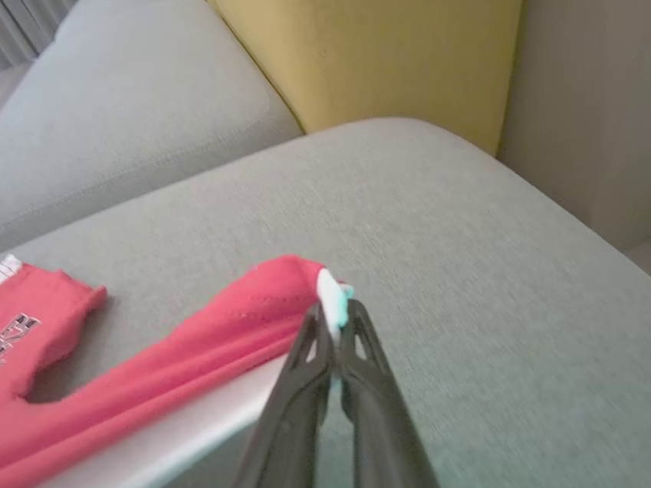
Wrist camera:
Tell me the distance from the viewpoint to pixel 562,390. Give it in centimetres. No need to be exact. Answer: 19
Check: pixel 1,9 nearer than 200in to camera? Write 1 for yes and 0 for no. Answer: 1
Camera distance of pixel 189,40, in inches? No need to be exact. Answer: 34
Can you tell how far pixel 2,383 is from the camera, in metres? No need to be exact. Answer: 0.21
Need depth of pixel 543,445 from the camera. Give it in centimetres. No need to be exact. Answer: 17
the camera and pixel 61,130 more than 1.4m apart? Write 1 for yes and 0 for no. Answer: 0
